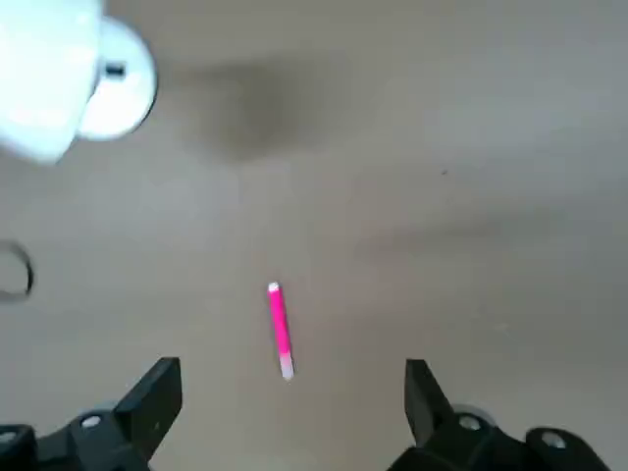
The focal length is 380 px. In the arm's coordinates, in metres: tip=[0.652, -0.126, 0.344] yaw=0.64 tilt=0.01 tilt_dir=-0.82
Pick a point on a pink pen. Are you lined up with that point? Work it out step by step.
Pink pen: at (276, 296)
Where the gripper would land: (313, 243)
Offset right in the image ≈ -0.050 m
Offset up in the image ≈ -0.070 m
Image right, in the arm's axes = (cos(yaw), sin(yaw)) = (cos(0.64), sin(0.64)) = (0.802, 0.597)
Image up, in the arm's axes = (-sin(yaw), cos(yaw)) = (-0.597, 0.802)
Move = offset right · image right + offset up · image up = -0.050 · (0.802, 0.597) + (-0.070) · (-0.597, 0.802) = (0.002, -0.086) m
New position = tip + move = (0.652, -0.126) + (0.002, -0.086) = (0.654, -0.212) m
Length of the move = √(0.002² + (-0.086)²) = 0.086 m
Lined up (within 0.02 m)? 0.086 ≥ 0.02, so no
